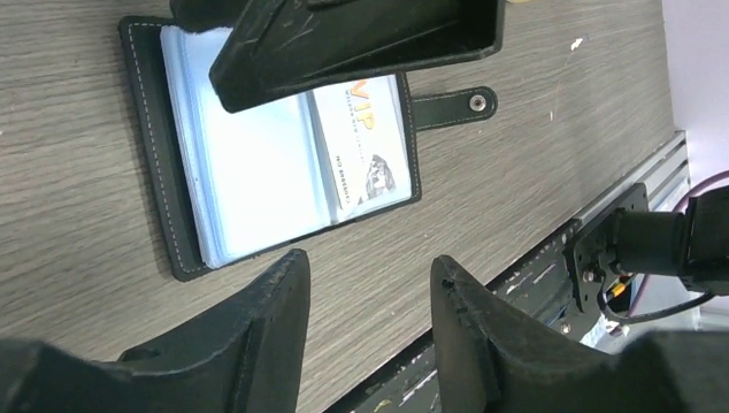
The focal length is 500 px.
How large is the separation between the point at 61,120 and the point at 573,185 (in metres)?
0.412

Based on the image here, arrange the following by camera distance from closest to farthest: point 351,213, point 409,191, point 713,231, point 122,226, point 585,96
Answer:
point 122,226, point 351,213, point 409,191, point 713,231, point 585,96

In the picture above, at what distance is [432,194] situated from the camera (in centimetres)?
31.8

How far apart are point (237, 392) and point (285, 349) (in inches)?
1.36

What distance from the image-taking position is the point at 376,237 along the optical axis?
28.5 cm

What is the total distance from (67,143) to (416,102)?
19.0 cm

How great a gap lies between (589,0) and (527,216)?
0.240 meters

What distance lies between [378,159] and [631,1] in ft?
1.510

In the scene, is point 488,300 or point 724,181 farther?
point 724,181

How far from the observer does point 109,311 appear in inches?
7.45

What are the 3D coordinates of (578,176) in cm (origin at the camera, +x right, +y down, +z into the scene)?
(20.3, -2.8, 46.4)

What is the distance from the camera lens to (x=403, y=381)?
0.991 feet

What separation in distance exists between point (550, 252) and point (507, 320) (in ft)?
1.202

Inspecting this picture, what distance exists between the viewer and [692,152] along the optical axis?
701mm

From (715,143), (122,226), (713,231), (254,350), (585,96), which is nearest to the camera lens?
(254,350)

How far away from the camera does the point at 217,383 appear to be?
62 millimetres

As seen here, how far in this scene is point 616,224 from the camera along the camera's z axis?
484 millimetres

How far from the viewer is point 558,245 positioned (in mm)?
439

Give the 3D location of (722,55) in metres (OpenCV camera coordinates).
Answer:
(0.467, -0.196, 0.628)

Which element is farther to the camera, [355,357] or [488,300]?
[355,357]

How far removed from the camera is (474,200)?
1.149 ft

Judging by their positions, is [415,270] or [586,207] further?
[586,207]

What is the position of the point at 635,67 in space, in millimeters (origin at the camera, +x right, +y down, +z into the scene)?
(315, -162, 564)
